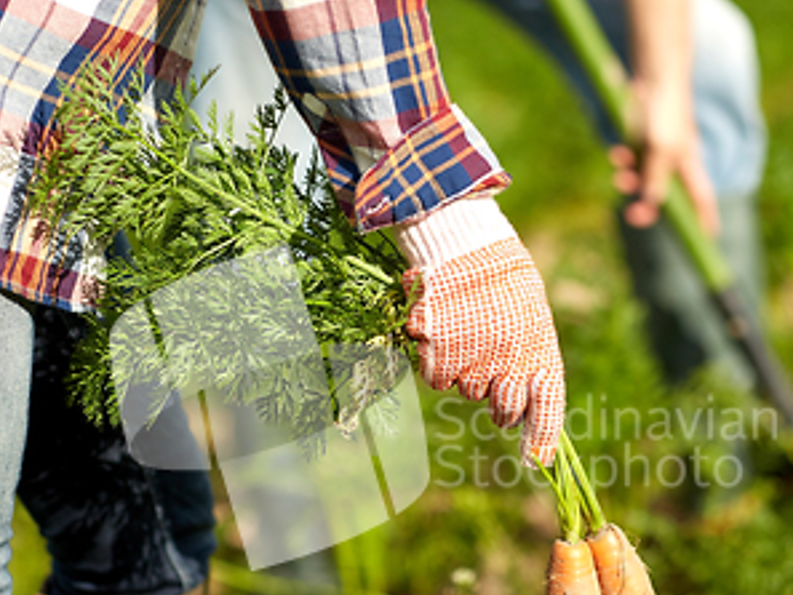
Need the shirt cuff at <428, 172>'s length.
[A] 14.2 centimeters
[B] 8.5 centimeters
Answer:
B
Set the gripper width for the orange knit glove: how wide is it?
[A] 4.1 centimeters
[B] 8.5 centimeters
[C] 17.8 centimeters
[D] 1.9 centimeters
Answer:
B
